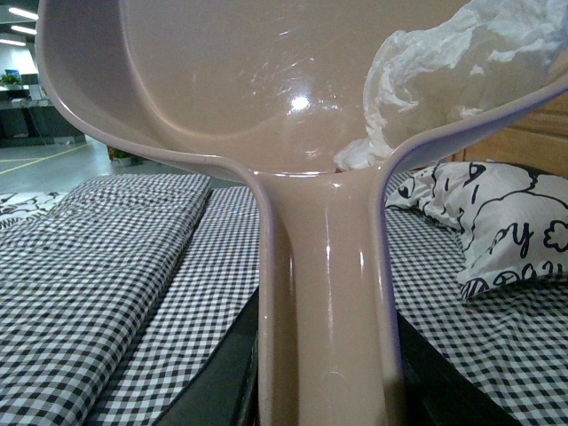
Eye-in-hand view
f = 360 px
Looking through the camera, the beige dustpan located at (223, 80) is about 176 millimetres away.
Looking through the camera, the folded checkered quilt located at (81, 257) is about 787 millimetres away.
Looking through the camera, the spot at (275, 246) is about 83 millimetres away.
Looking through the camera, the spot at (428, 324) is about 622 millimetres away.
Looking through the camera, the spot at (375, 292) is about 76 millimetres away.
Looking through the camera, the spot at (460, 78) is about 105 millimetres away.
